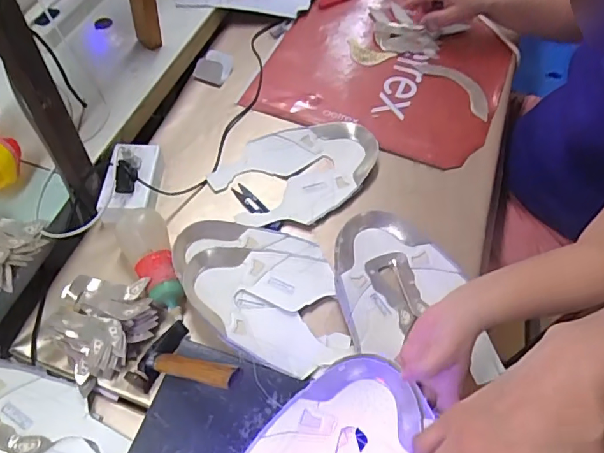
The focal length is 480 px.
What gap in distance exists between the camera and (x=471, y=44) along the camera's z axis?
0.946m

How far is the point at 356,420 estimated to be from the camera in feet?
1.673

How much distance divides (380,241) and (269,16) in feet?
1.776

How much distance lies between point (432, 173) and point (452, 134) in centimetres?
9.3

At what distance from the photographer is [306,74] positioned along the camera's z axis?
86.5 cm

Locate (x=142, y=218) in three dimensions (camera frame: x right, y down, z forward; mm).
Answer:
(-208, -11, 619)

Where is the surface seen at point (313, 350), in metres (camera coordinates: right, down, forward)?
(0.014, 0.151, 0.583)

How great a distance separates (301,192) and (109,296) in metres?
0.308

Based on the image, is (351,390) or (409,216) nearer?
(351,390)

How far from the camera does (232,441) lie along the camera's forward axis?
1.649 feet

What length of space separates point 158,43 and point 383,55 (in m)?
0.402

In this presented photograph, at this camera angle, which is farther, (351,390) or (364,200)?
(364,200)

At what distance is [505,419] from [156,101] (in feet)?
2.306

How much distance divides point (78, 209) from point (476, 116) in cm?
64.5

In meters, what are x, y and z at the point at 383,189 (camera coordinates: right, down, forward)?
(0.120, -0.053, 0.731)

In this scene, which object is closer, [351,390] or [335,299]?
[351,390]

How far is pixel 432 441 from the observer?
31.2 centimetres

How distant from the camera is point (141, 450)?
0.494 metres

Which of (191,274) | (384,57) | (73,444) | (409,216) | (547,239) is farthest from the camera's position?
(384,57)

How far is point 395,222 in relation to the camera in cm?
67.8

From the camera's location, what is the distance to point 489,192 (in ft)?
2.418

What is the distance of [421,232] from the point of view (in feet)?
2.230

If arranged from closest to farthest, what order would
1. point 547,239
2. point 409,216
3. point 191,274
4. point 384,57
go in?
point 191,274 < point 409,216 < point 547,239 < point 384,57
